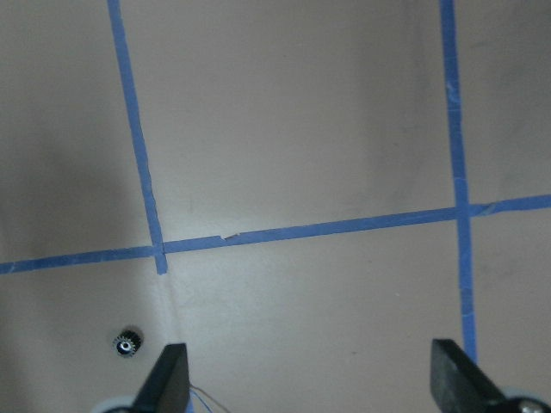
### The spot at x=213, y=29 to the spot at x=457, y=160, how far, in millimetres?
~209 millimeters

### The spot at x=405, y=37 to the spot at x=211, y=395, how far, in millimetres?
~337 millimeters

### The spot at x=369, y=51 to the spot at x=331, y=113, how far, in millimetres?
~52 millimeters

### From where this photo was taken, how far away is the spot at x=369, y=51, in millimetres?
~294 millimeters

